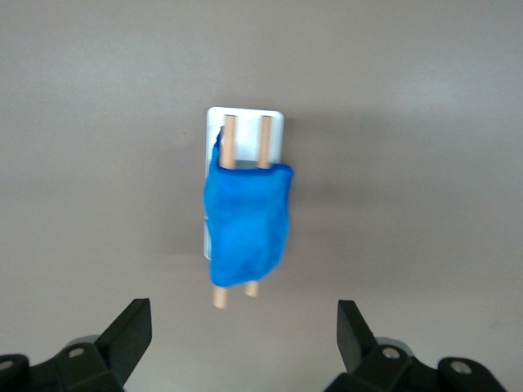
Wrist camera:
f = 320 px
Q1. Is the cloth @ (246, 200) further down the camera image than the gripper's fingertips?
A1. no

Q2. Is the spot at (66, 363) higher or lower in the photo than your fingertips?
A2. lower

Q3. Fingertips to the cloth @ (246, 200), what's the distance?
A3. approximately 8.6 inches

